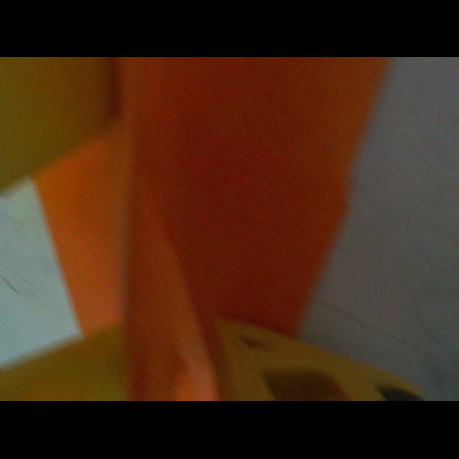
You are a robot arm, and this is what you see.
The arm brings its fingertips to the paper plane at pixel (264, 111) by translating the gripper 14 millimeters right, 51 millimeters up and 1 millimeter forward.
